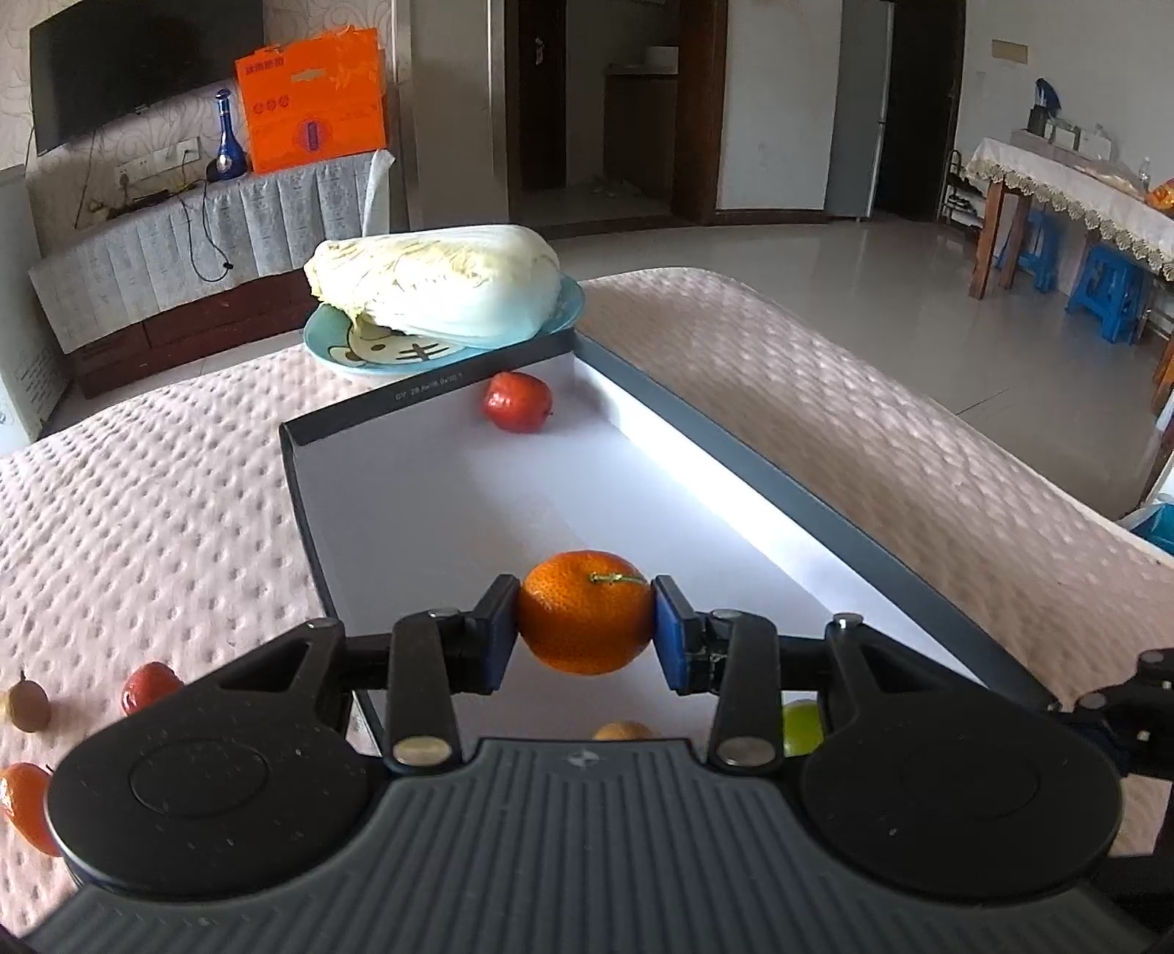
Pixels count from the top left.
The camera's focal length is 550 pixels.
If a person carried the blue plate at <368, 352> to the tray at <417, 501>, would they be moving it farther from the camera or closer to the camera?
=> closer
To get to the blue plate at <368, 352>, what vertical direction in the photo does the tray at <417, 501> need to move in?
=> up
Is the 0.081 meters opening of the gripper too small for the red fruit at <515, 402>?
=> no
Should the blue plate at <368, 352> go left or right if it is to be horizontally centred in this photo?
=> right
